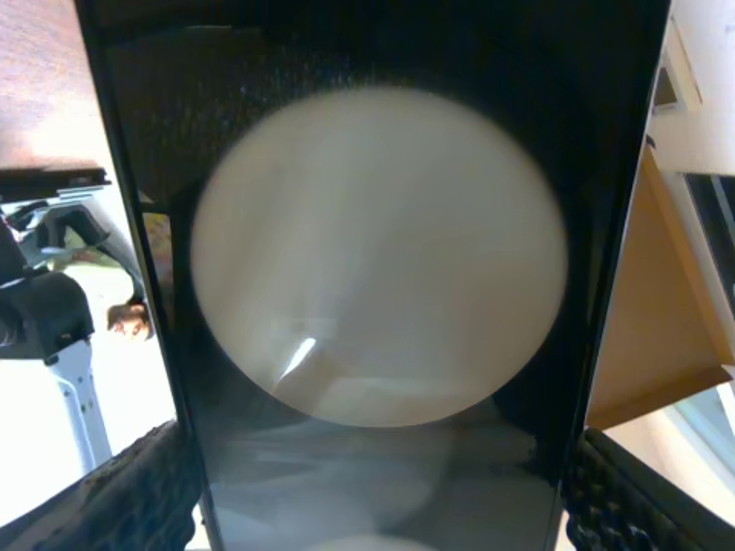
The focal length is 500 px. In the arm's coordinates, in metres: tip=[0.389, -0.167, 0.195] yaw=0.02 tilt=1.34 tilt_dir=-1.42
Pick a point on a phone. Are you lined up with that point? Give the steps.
Phone: at (375, 276)
Going straight down, the gripper lands at: (386, 452)
Gap right in the image ≈ 0.016 m, after correcting for the viewing angle (in raw pixels, the point is left of the landing spot)
Gap up in the image ≈ 0.011 m
Image right, in the arm's axes = (cos(yaw), sin(yaw)) = (cos(0.02), sin(0.02)) = (1.000, 0.020)
Image up, in the arm's axes = (-sin(yaw), cos(yaw)) = (-0.020, 1.000)
Move = gap right × image right + gap up × image up = 0.016 × (1.000, 0.020) + 0.011 × (-0.020, 1.000) = (0.016, 0.011) m
Goal = tip + move = (0.389, -0.167) + (0.016, 0.011) = (0.405, -0.156) m
Length of the move = √(0.016² + 0.011²) = 0.019 m
Lined up (within 0.02 m)? 0.019 < 0.02, so yes
